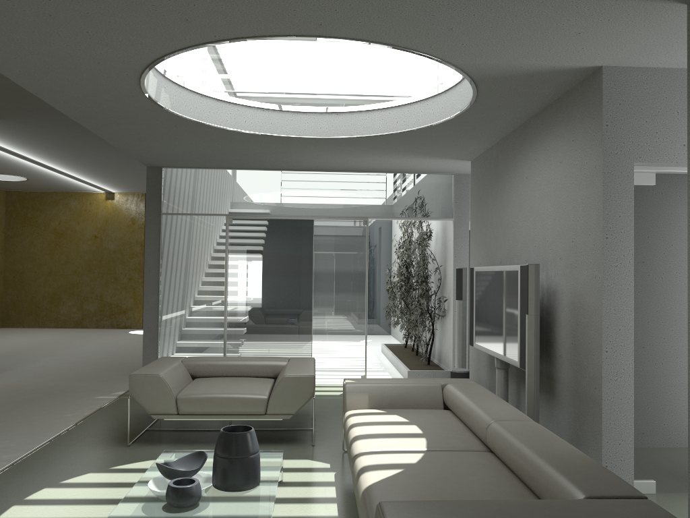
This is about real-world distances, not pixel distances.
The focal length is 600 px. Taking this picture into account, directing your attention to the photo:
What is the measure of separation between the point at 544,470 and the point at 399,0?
88.3 inches

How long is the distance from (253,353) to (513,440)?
495 centimetres

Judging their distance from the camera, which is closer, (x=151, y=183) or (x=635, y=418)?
(x=635, y=418)

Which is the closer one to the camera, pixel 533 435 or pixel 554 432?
pixel 533 435

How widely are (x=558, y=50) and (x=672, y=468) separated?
8.96ft

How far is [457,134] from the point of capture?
18.3 feet

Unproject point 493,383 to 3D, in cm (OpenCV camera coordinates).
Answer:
(146, 122, 588)

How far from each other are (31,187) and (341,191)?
9612 millimetres

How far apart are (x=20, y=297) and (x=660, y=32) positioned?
48.5 feet

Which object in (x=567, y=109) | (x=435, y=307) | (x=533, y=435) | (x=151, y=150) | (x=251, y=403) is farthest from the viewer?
(x=435, y=307)

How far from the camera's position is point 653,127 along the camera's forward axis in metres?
3.73

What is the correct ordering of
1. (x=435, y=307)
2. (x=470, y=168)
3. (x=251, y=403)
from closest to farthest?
(x=251, y=403), (x=470, y=168), (x=435, y=307)

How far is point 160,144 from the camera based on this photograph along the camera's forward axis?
244 inches

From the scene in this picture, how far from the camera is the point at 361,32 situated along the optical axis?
326 centimetres

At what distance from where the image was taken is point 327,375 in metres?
7.51

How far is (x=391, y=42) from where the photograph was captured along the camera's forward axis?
340 cm

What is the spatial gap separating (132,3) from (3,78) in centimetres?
392

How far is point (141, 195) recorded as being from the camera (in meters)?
14.5

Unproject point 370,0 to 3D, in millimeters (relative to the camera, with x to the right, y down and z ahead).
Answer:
(125, -1245, 2879)

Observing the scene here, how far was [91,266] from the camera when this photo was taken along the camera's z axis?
47.4 ft

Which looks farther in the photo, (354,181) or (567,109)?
(354,181)

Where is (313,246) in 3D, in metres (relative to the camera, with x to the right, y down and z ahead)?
(-0.40, -0.16, 7.54)

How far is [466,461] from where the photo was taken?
307 centimetres
